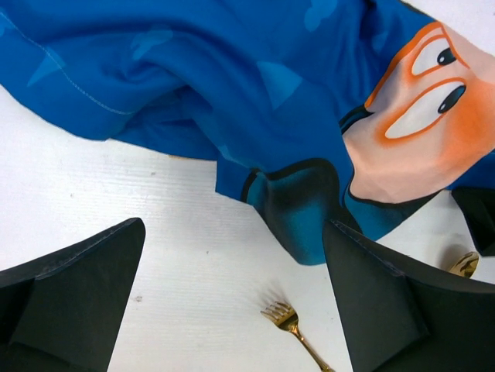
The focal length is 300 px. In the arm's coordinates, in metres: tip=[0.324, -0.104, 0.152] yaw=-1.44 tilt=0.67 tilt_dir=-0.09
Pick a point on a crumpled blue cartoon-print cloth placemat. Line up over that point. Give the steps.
Crumpled blue cartoon-print cloth placemat: pixel (232, 93)
Where the gripper would land: (213, 176)
Offset right in the image: about 0.007 m
Offset up in the image: about 0.067 m
Image right, in the arm's axes = (cos(yaw), sin(yaw)) = (cos(-1.44), sin(-1.44)) = (0.130, -0.991)
Image up, in the arm's axes = (-sin(yaw), cos(yaw)) = (0.991, 0.130)
Move = offset right * image right + offset up * image up = 0.007 * (0.130, -0.991) + 0.067 * (0.991, 0.130) = (0.067, 0.002) m
New position = tip + move = (0.324, -0.104) + (0.067, 0.002) = (0.391, -0.102) m
Distance to move = sqrt(0.067^2 + 0.002^2) = 0.067 m
Lined up to begin with (within 0.02 m)? 0.067 >= 0.02, so no
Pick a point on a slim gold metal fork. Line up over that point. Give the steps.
Slim gold metal fork: pixel (290, 322)
Where the gripper would land: (213, 176)
Offset right in the image: about 0.080 m
Offset up in the image: about -0.161 m
Image right, in the arm's axes = (cos(yaw), sin(yaw)) = (cos(-1.44), sin(-1.44)) = (0.130, -0.991)
Image up, in the arm's axes = (-sin(yaw), cos(yaw)) = (0.991, 0.130)
Move = offset right * image right + offset up * image up = 0.080 * (0.130, -0.991) + (-0.161) * (0.991, 0.130) = (-0.149, -0.100) m
New position = tip + move = (0.324, -0.104) + (-0.149, -0.100) = (0.175, -0.204) m
Distance to move = sqrt((-0.149)^2 + (-0.100)^2) = 0.179 m
Lined up to begin with (within 0.02 m)? 0.179 >= 0.02, so no
